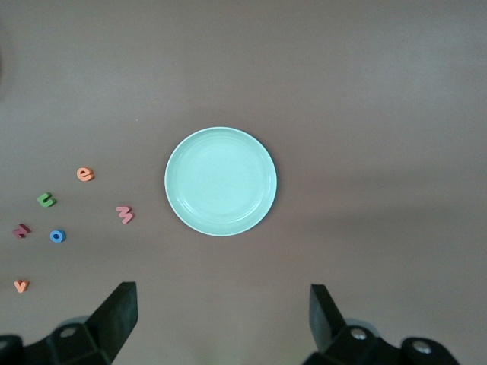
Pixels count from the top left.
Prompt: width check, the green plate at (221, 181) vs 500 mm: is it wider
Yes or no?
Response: No

